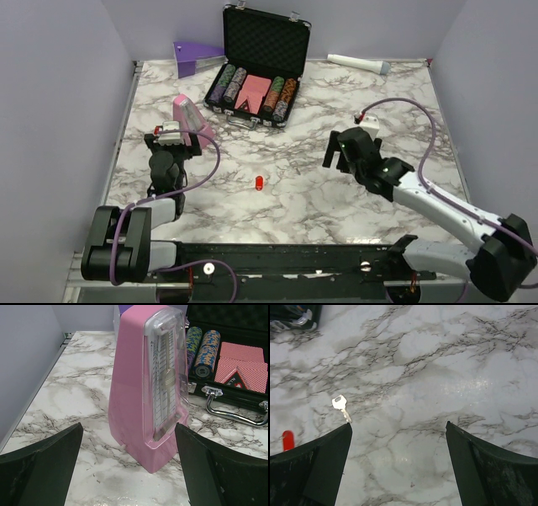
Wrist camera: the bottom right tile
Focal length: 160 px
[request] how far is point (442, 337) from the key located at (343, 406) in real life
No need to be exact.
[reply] The distance is about 20 centimeters.
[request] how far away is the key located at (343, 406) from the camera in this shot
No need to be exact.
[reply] I'd say 28 centimeters.
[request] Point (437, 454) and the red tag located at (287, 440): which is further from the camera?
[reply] The red tag located at (287, 440) is the farther one.
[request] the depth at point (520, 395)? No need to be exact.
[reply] I'd say 24 centimeters.
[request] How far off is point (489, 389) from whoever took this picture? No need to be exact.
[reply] 24 centimeters.
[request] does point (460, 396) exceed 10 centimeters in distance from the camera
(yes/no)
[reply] yes
